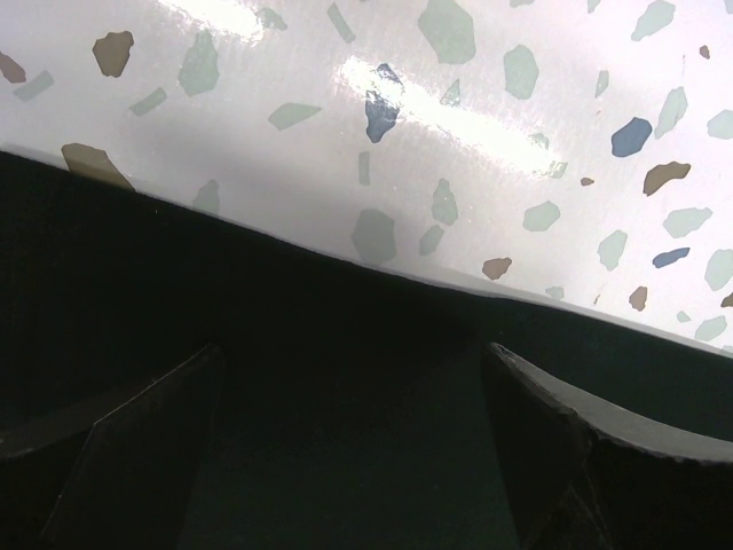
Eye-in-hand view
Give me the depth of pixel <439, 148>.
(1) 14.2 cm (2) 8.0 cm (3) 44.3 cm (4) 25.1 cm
1
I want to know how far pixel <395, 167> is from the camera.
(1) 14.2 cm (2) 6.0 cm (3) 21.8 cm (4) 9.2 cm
1
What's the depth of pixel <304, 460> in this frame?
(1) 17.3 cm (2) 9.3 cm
1
